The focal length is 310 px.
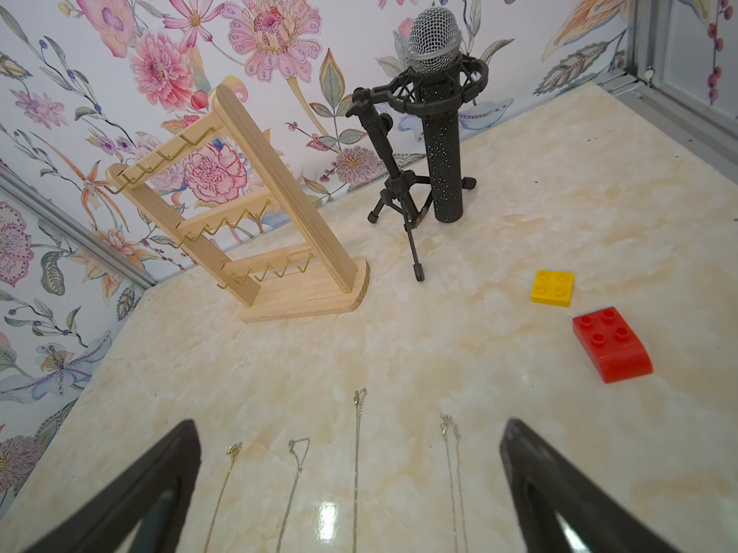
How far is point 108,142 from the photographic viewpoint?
598mm

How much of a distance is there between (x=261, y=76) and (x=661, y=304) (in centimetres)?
59.8

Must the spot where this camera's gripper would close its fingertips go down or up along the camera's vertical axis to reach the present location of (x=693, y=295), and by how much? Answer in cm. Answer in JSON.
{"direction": "up", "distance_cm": 3.4}

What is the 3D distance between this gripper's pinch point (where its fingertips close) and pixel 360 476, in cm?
24.1

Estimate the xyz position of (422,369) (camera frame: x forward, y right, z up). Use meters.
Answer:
(0.335, 0.055, -0.091)

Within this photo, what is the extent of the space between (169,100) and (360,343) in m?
0.546

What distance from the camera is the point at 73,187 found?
2.222ft

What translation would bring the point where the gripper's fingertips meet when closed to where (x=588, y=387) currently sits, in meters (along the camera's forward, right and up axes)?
(0.166, 0.180, -0.035)

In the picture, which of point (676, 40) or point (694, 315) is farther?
point (676, 40)

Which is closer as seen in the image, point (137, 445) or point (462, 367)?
point (462, 367)

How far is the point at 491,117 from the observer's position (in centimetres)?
56.2

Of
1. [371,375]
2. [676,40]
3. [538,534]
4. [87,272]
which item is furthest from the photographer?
[87,272]

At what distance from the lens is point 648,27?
0.451m

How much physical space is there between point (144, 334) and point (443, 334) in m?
0.695

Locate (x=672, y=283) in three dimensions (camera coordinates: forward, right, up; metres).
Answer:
(0.278, 0.254, -0.005)

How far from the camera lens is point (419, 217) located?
0.449 m

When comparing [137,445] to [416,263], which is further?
[137,445]

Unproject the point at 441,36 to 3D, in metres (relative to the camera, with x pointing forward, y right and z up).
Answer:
(0.279, 0.065, 0.204)

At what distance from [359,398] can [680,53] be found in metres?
0.615

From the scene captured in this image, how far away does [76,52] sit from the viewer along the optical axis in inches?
19.18

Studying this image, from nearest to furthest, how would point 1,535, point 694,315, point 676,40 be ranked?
point 694,315 → point 676,40 → point 1,535

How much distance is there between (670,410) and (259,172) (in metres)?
0.385

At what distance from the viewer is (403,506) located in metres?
0.270

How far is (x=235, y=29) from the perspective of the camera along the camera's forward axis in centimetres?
46.5

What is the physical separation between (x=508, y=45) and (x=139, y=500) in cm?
63.0

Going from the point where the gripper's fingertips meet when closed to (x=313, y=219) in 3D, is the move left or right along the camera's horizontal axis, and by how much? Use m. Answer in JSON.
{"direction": "left", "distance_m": 0.064}

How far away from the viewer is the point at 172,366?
0.563 m
